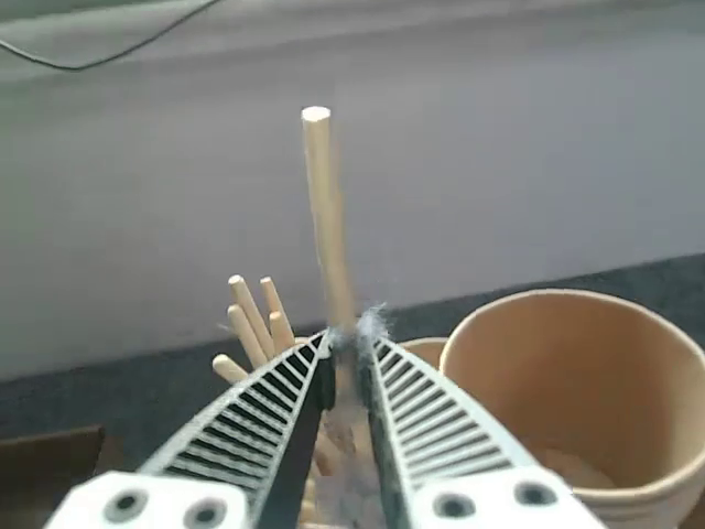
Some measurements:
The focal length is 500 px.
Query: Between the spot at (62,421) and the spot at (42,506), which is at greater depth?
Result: The spot at (62,421)
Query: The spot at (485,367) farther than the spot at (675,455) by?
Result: Approximately 3.6cm
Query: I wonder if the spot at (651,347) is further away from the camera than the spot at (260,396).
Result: Yes
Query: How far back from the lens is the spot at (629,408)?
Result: Approximately 17.5cm
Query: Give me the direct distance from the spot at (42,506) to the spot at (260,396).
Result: Approximately 31.3cm
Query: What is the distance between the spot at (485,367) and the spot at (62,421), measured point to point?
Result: Approximately 34.6cm
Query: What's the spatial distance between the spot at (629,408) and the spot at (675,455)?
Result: Approximately 2.7cm
